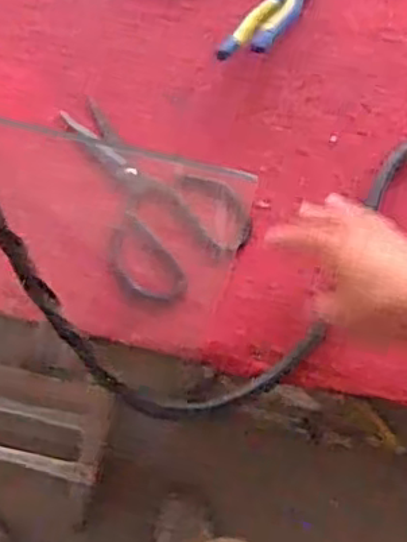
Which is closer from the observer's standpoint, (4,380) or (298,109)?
(298,109)

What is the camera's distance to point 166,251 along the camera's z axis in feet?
2.368

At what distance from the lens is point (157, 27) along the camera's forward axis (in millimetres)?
793

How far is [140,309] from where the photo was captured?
0.729 m

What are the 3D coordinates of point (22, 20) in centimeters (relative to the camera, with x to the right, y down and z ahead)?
(-19.5, -26.9, 78.9)

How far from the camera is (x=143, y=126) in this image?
770 millimetres

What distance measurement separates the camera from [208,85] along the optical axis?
77.6 centimetres

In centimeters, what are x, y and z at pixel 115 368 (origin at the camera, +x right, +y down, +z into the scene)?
(-8.5, 9.3, 72.5)

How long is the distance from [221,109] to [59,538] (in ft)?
3.145

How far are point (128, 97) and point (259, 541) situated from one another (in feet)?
3.208

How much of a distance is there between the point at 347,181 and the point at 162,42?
0.796 feet

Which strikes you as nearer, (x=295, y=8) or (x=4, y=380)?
(x=295, y=8)

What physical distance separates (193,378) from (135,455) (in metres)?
0.796

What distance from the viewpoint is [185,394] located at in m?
0.738

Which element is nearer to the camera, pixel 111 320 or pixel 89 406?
pixel 111 320

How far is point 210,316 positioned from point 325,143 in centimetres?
21.3

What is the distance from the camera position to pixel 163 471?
148.7 centimetres

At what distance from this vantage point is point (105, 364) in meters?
0.726

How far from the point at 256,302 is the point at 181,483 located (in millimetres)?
847

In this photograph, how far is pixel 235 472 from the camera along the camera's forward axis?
147.2 cm

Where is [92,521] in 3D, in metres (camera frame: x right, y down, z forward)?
(-0.212, 0.470, 1.445)
